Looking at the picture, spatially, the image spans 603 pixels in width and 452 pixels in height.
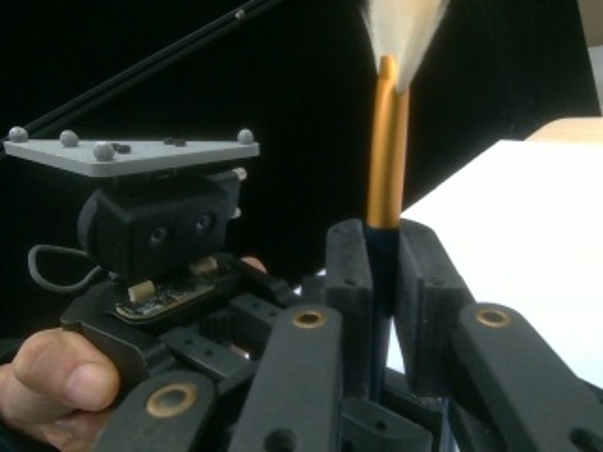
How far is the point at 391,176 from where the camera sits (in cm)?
9.3

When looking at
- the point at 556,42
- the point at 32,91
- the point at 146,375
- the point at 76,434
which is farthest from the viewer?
the point at 556,42

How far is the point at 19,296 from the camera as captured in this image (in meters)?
1.09

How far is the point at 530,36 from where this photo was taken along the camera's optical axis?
3.893 feet

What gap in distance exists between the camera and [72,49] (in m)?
1.03

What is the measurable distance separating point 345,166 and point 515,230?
903 mm

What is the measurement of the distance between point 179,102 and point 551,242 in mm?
998

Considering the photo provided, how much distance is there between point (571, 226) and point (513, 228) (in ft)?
0.17

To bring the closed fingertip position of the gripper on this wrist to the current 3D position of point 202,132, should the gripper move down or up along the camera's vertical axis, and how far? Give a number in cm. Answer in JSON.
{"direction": "up", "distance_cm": 25.7}

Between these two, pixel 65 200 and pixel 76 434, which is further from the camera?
pixel 65 200

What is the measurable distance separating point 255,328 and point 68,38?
1.13m

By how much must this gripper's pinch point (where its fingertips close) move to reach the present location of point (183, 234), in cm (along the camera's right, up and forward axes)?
(-6.3, 0.3, 4.8)

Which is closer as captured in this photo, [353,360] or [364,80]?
[353,360]

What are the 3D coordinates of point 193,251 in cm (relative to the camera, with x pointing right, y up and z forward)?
(-4.3, -1.0, 16.8)

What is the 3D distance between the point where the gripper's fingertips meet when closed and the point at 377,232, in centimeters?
1.5

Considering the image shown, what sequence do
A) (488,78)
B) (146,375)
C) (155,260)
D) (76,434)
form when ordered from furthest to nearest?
(488,78) → (76,434) → (155,260) → (146,375)

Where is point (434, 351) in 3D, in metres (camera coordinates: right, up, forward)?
(0.025, -0.024, 0.075)

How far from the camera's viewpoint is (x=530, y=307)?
29.0cm

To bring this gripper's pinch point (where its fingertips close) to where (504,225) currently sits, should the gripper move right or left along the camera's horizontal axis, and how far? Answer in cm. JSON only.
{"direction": "right", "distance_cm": 18.0}

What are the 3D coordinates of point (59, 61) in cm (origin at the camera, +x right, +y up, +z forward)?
(-57.5, 39.4, 103.0)

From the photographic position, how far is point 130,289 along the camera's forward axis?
0.15 m

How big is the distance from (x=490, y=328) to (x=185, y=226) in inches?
4.73

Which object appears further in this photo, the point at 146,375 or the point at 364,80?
the point at 364,80

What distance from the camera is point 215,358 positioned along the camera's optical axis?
132 millimetres

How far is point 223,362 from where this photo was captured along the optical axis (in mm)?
130

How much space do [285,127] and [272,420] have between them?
3.863ft

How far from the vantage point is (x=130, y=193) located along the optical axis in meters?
0.15
